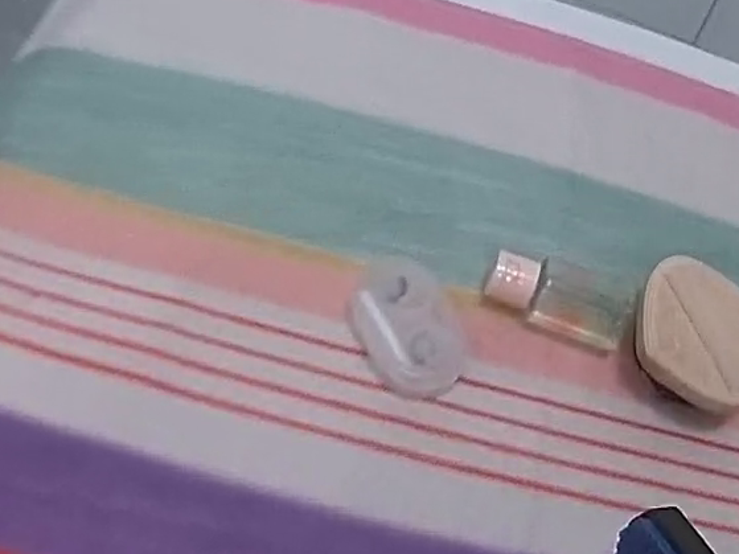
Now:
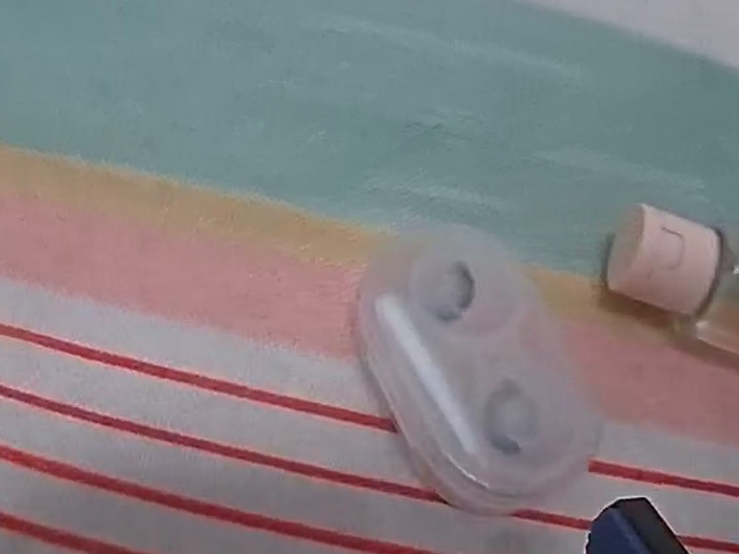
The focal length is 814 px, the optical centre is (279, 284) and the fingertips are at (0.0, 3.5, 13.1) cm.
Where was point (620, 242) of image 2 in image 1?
[490, 270]
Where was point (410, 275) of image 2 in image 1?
[376, 280]
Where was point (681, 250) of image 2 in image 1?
[517, 272]
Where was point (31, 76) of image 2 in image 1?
[177, 171]
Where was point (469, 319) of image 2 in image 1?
[404, 301]
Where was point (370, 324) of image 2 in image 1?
[356, 305]
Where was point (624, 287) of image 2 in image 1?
[490, 293]
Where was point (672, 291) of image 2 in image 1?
[514, 295]
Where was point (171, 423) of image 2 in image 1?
[253, 346]
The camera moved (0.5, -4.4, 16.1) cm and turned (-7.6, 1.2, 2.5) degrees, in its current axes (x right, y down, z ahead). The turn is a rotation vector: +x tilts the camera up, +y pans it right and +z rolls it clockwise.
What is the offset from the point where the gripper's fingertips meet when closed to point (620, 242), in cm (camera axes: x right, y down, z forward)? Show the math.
Match in image 1: (490, 270)
Lens distortion: too large to triangulate
Depth by eye ≈ 16.5 cm
Right of the camera ≈ 7.4 cm
Down from the camera ≈ -0.9 cm
Offset = (right, down, depth) − fingertips = (7.4, -0.9, 16.5) − (0.0, 3.5, 13.1) = (7.4, -4.4, 3.4) cm
Would closing now pinch that exact spot? no
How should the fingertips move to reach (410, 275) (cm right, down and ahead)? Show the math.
Match in image 1: (376, 280)
Lens distortion: small
Without the rotation = (376, 280) rotated by (7.6, -1.2, -2.5) degrees = (357, 168)
Parallax in y = 168 − 275 = -107 px
Pixels from centre = 168 − 284 = -116 px
Depth = (focal length × move down − pixels from centre × move ahead) ÷ parallax = (814 × (-4.4) − (-116) × 16.1) ÷ (-107) = (-3581.6 − (-1867.6)) ÷ (-107) = -1714 ÷ (-107) = 16.0 cm
Right of the camera = (x − centre x) × depth ÷ focal length = (410 − 279) × 16.0 ÷ 814 = 2.6 cm
Down from the camera = (y − centre y) × depth ÷ focal length = (275 − 284) × 16.0 ÷ 814 = -0.2 cm
Offset = (right, down, depth) − fingertips = (2.6, -0.2, 16.0) − (0.0, 3.5, 13.1) = (2.6, -3.7, 2.9) cm
Would closing now pinch that exact spot? no
